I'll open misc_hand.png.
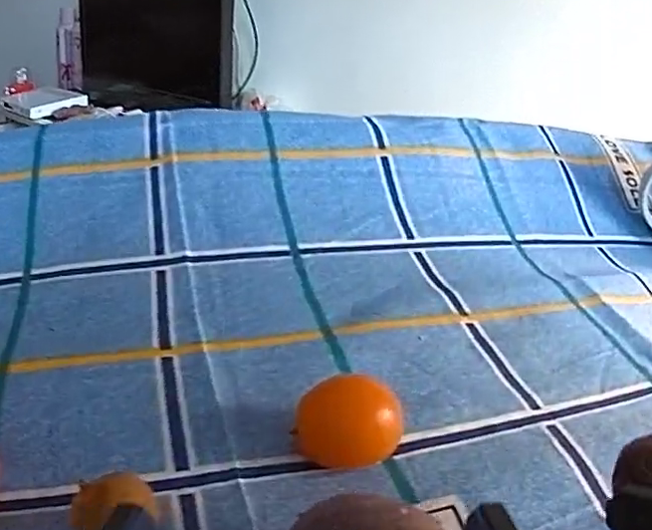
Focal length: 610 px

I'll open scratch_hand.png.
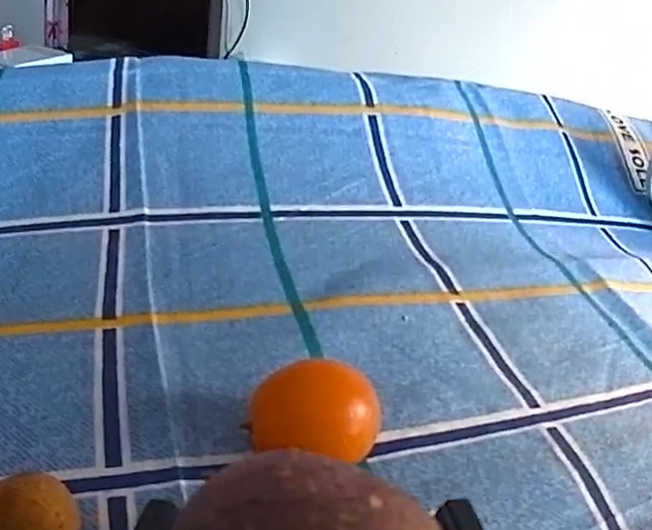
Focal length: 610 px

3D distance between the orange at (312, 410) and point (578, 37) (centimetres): 118.2
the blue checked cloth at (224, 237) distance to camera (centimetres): 29.7
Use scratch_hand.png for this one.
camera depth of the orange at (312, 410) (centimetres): 17.3
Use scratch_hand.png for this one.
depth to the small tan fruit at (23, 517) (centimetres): 12.8
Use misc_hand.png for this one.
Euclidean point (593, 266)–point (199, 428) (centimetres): 30.1
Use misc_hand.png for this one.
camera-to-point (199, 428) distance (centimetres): 22.8
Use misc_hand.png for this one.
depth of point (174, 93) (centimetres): 171.4
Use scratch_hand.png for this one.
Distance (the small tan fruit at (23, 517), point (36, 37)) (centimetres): 283.8
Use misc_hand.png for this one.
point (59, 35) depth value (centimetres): 222.0
